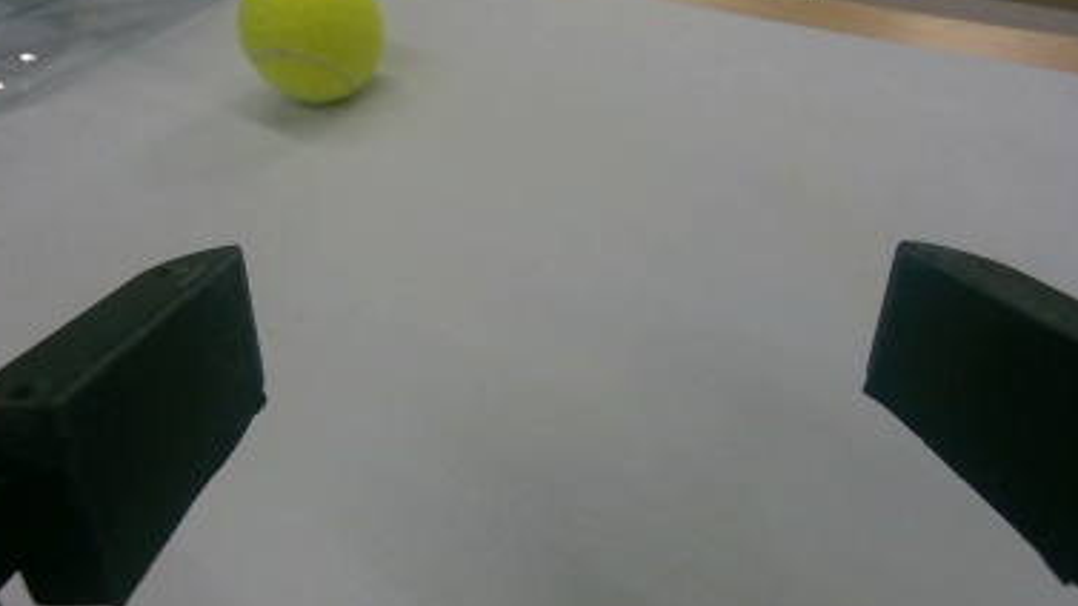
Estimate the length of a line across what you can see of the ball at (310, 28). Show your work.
Real size ≈ 6.5 cm
Endpoints: (238, 28), (381, 28)
Size in pixels = 381 − 238 = 143 px
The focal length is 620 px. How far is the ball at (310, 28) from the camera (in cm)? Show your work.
Depth = focal length × real size ÷ size in pixels = 620 × 6.5 ÷ 143 = 28.2 cm
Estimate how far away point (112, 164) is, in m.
0.287
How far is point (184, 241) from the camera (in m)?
0.246
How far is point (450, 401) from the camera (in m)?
0.188
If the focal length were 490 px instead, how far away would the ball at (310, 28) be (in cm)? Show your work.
Depth = focal length × real size ÷ size in pixels = 490 × 6.5 ÷ 143 = 22.3 cm
